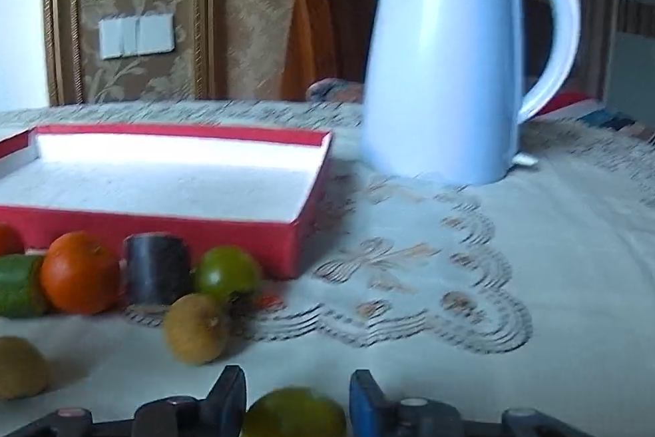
<question>Which way, left or right, should you tell someone standing in front of the camera and facing it to turn so the white wall switch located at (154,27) is straight ahead?
1: right 2: left</question>
<answer>1</answer>
<question>Suppose someone stood far beyond both objects, looking straight back toward the camera. Which would be nearer to them, the white wall switch or the green fruit located at (291,430)?
1: the green fruit 2: the white wall switch</question>
<answer>2</answer>
<question>Of the two upright gridlines in a rule-of-thirds overlay, which one, right or left, is more distant from the white wall switch?
1: left 2: right</question>
<answer>2</answer>
<question>After a quarter turn to the right, which edge would the small tan round fruit located at (195,322) be closer to, the bottom or top?
1: bottom 2: top</question>
<answer>2</answer>
<question>Where, right or left, would the small tan round fruit located at (195,322) be in a top-bottom flipped copy of the picture?
1: right 2: left</question>
<answer>2</answer>
<question>With y pointing up, when moving the mouse from the small tan round fruit located at (195,322) to the white wall switch, is the vertical offset positive or negative?
1: positive 2: negative</question>
<answer>1</answer>
